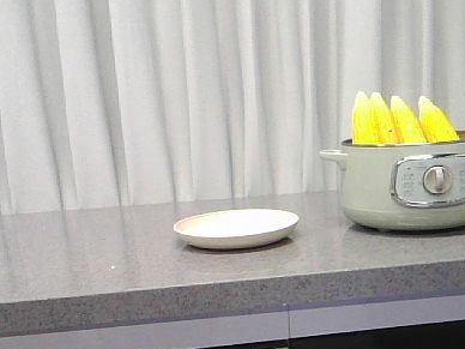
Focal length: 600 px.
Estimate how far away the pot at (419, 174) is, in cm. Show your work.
Actual size ≈ 12.2 cm
Edge pixels: (417, 144), (423, 230)
Apparent size = √((423 − 417)² + (230 − 144)²) = 86 px
Distance = focal length × actual size / apparent size = 600 × 12.2 / 86 = 85.1 cm
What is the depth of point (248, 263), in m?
0.80
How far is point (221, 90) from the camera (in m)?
1.28
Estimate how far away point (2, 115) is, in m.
1.24
